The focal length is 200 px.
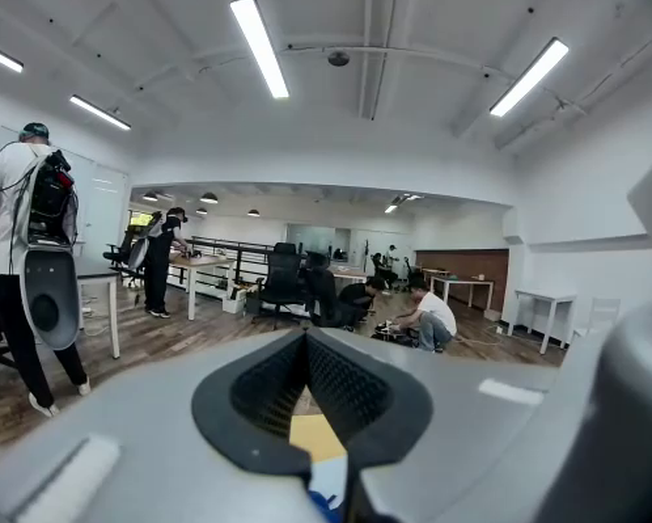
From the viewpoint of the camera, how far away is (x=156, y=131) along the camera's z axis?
3057 millimetres

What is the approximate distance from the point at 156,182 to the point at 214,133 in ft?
5.771

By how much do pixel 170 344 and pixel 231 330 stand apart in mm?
738

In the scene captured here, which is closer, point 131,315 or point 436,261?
point 131,315

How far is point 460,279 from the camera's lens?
4026 millimetres

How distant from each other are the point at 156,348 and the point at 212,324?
33.05 inches

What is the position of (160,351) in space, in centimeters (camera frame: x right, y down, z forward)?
(-153.3, 92.4, 146.1)

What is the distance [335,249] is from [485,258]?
12.156 ft

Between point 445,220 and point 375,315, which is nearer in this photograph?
point 375,315

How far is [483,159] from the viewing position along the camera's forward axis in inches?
109.25

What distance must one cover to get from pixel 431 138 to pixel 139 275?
246.58 inches

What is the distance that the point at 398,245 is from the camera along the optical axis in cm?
524.9

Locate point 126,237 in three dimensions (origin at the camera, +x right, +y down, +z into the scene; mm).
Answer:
(-4531, -376, 3208)

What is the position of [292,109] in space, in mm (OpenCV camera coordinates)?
(-562, -2724, 2881)

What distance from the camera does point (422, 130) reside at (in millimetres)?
2820

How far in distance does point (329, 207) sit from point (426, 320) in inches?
149.79

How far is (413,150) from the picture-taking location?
285.9 cm

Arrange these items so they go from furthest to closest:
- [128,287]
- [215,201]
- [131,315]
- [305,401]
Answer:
[215,201] > [128,287] > [131,315] > [305,401]

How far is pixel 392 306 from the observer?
4.289m

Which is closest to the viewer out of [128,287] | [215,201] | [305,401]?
[305,401]

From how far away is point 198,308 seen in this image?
267.6 cm

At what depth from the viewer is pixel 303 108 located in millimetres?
2872

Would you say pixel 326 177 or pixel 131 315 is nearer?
pixel 131 315
